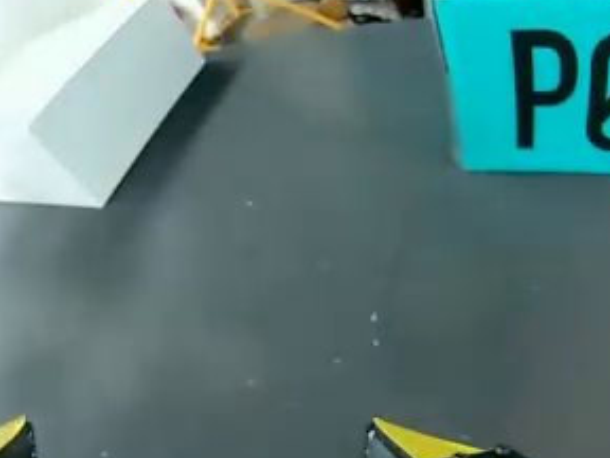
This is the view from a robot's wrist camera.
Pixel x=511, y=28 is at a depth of 24.3 cm.
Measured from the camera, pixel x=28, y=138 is 41.4 cm away.
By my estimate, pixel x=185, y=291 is 37.4 cm from the camera.
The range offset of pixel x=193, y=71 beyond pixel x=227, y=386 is 31.4 cm.
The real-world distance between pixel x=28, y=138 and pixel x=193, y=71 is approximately 27.9 cm.
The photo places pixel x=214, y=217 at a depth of 42.1 cm.
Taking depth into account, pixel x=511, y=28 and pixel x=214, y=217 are 30.6 cm apart.
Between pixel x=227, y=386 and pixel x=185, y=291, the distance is 10.4 cm.
